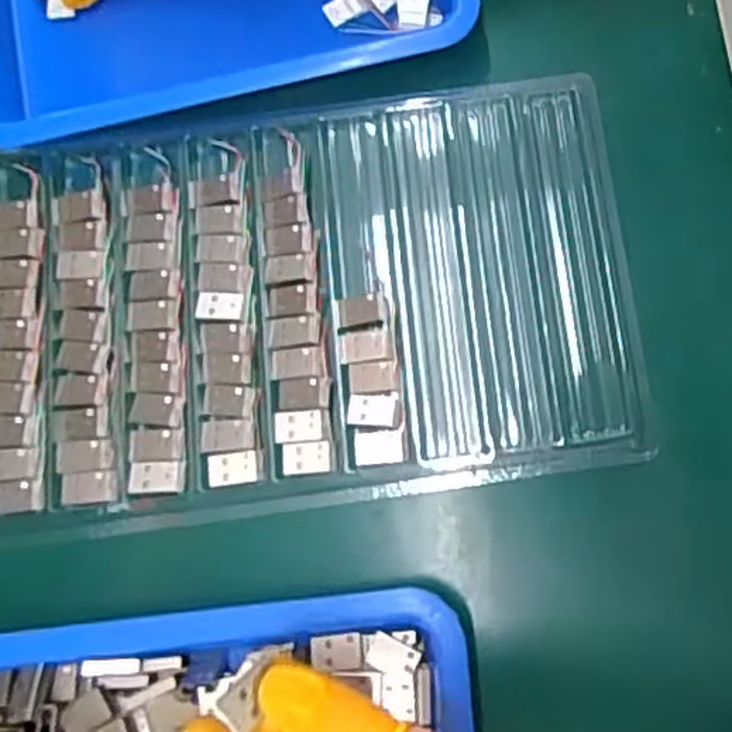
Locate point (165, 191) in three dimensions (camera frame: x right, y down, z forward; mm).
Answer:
(-81, -74, 358)

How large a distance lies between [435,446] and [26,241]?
7.42 inches

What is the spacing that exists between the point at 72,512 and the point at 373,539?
0.11m

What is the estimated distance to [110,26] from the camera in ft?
1.25

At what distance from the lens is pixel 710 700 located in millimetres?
309

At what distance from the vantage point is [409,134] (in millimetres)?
352

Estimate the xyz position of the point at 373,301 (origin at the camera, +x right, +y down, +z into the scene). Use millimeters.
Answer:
(4, -27, 338)

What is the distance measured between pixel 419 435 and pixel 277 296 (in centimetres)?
8.0

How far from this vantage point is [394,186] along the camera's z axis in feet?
1.16

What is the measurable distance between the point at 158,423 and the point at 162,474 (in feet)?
0.06

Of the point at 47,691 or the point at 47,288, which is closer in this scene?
the point at 47,691

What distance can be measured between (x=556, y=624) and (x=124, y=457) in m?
0.18

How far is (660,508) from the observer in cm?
32.0

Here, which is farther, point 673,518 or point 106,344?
point 106,344

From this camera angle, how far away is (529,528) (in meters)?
0.33

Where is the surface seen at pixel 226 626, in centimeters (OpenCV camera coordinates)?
(-4.5, 8.8, 31.2)

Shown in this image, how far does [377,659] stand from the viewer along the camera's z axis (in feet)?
1.04

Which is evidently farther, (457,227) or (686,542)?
(457,227)

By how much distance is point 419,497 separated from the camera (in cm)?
33.1

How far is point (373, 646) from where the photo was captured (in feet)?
1.04

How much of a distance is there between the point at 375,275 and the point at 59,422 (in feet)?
0.44
